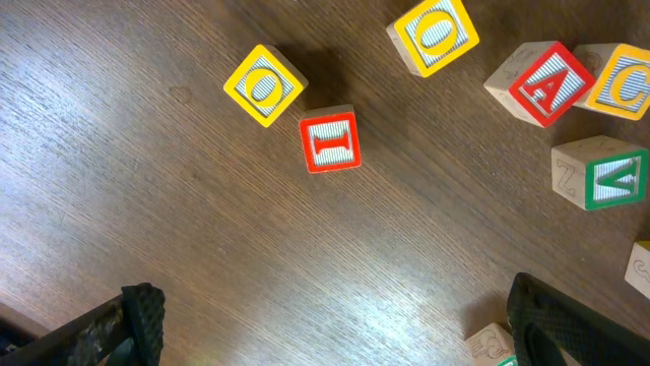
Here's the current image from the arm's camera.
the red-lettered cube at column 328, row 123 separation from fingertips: 10.0 cm
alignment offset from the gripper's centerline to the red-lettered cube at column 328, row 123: 0.2 cm right, then 2.5 cm up
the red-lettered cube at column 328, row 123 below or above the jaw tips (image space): above
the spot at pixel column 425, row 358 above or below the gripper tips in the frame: below
